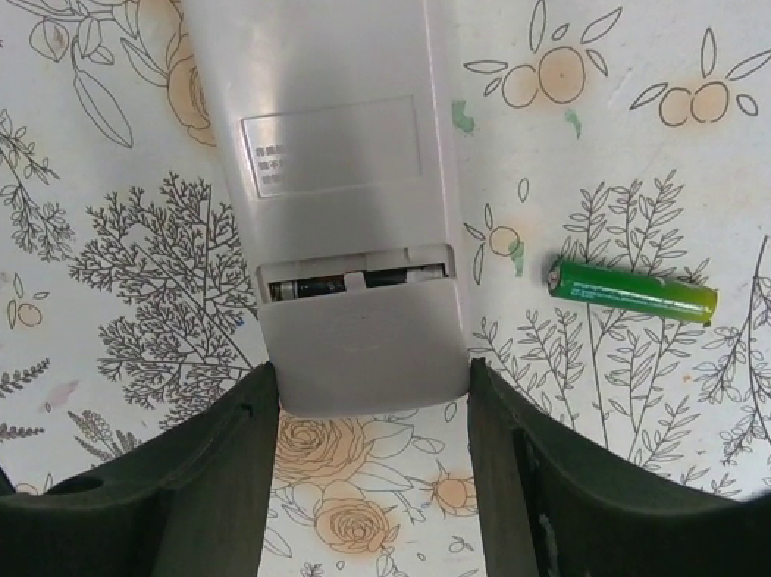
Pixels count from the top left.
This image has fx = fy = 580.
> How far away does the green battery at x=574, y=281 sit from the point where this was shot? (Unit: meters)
0.148 m, roughly.
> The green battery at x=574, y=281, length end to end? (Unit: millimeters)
Probably 44 mm.
